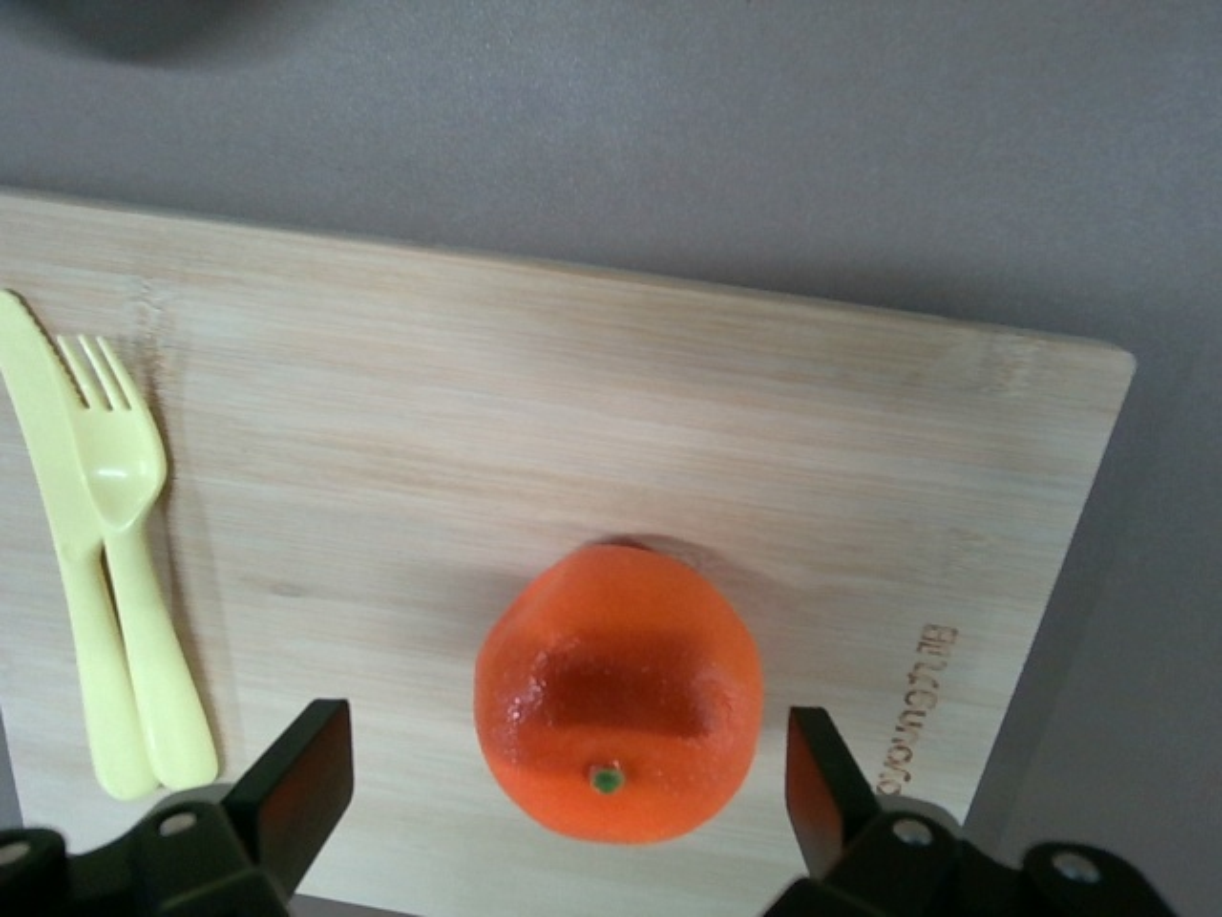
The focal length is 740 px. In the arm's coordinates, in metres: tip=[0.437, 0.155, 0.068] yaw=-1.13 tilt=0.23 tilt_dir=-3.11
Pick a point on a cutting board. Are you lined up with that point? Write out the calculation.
Cutting board: at (401, 425)
Spot straight below the gripper: (575, 726)
Gap right in the image ≈ -0.055 m
Gap up in the image ≈ 0.058 m
Image right, in the arm's axes = (cos(yaw), sin(yaw)) = (cos(-1.13), sin(-1.13)) = (0.427, -0.904)
Image up, in the arm's axes = (-sin(yaw), cos(yaw)) = (0.904, 0.427)
Move = gap right × image right + gap up × image up = -0.055 × (0.427, -0.904) + 0.058 × (0.904, 0.427) = (0.029, 0.074) m
New position = tip + move = (0.437, 0.155) + (0.029, 0.074) = (0.466, 0.229) m
Length of the move = √(0.029² + 0.074²) = 0.079 m
Lined up (within 0.02 m)? 0.079 ≥ 0.02, so no
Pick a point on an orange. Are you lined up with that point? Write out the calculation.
Orange: at (617, 677)
Spot straight below the gripper: (575, 726)
Gap right in the image ≈ 0.010 m
Gap up in the image ≈ 0.012 m
Image right, in the arm's axes = (cos(yaw), sin(yaw)) = (cos(-1.13), sin(-1.13)) = (0.427, -0.904)
Image up, in the arm's axes = (-sin(yaw), cos(yaw)) = (0.904, 0.427)
Move = gap right × image right + gap up × image up = 0.010 × (0.427, -0.904) + 0.012 × (0.904, 0.427) = (0.015, -0.004) m
New position = tip + move = (0.437, 0.155) + (0.015, -0.004) = (0.452, 0.151) m
Length of the move = √(0.015² + (-0.004)²) = 0.016 m
Lined up (within 0.02 m)? 0.016 < 0.02, so yes
